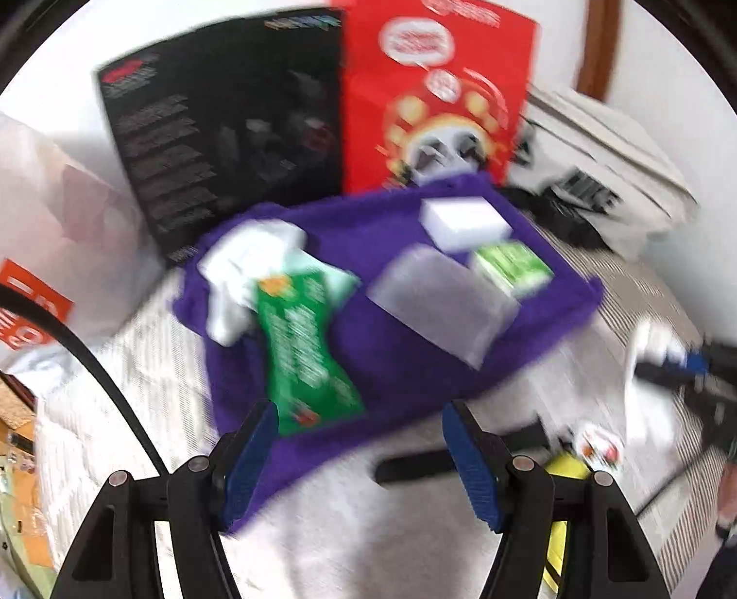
does point (410, 205) sit further than 0.66 m away from the lens
Answer yes or no.
No.

does point (578, 208) sit further than 0.24 m away from the lens
Answer yes or no.
Yes.

does point (592, 425) sit further than 0.078 m away from the lens
Answer yes or no.
Yes.

does point (119, 258) sit further than 0.1 m away from the lens
Answer yes or no.
Yes.

